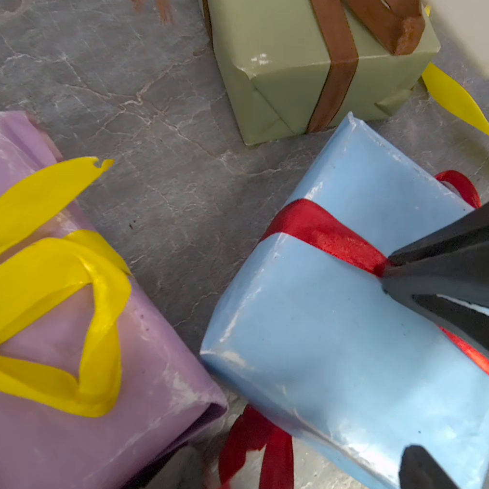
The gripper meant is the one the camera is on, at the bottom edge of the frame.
### What two moves in the plane perpendicular to the gripper's axis would put the TCP in line with the lilac box seen at (29, 423)? Measure in cm.
8.4 to the left / 0.5 up

### How much reach is still needed along the approach axis to get level with the lilac box seen at (29, 423)? Measure in cm.
1.0

